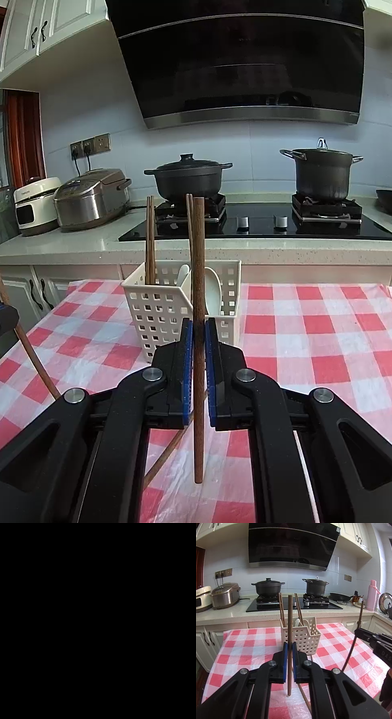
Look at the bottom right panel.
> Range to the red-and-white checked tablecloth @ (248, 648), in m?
The range from the camera to the red-and-white checked tablecloth @ (248, 648) is 0.391 m.
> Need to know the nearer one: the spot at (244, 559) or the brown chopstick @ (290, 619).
Of the two, the spot at (244, 559) and the brown chopstick @ (290, 619), the one nearest the camera is the brown chopstick @ (290, 619).
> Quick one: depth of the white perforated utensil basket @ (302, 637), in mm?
In this image, the depth of the white perforated utensil basket @ (302, 637) is roughly 325 mm.
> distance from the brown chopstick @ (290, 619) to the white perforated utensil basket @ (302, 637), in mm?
Measured point to point, the brown chopstick @ (290, 619) and the white perforated utensil basket @ (302, 637) are 220 mm apart.
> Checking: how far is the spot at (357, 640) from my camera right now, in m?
The distance from the camera to the spot at (357, 640) is 0.476 m.
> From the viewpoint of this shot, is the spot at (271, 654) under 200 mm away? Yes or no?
no
